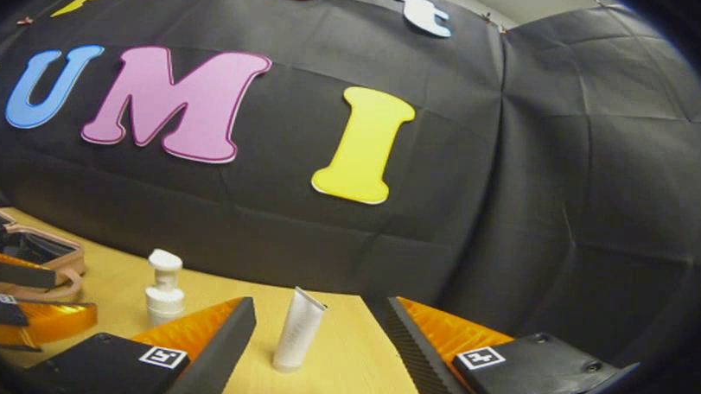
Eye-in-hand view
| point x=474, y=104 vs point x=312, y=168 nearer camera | Point x=312, y=168. |
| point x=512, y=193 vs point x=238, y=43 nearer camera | Point x=238, y=43. |
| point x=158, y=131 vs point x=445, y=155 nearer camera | Point x=158, y=131. |
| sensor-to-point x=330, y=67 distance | 51 cm. |
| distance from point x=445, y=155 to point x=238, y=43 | 58 cm. |
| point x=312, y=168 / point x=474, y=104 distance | 51 cm. |
